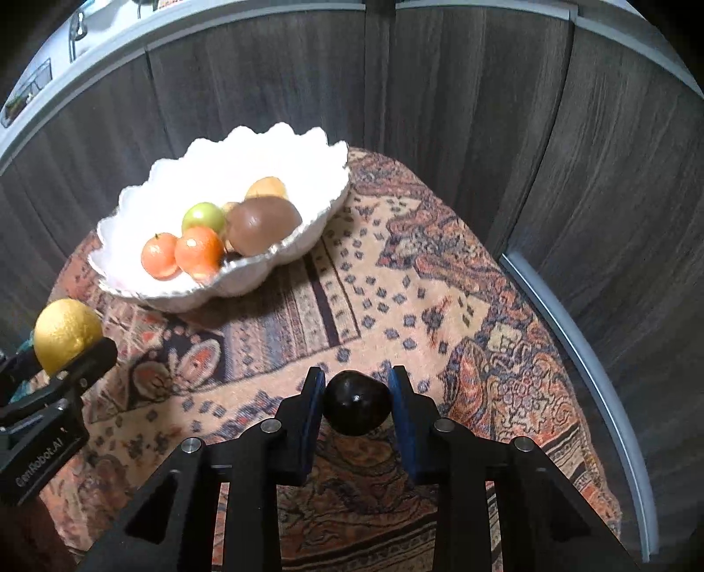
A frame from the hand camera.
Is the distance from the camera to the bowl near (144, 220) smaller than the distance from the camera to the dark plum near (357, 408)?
no
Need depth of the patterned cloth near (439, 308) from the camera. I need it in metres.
0.191 m
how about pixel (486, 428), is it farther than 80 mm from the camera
yes
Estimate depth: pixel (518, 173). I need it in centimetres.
25.6 cm
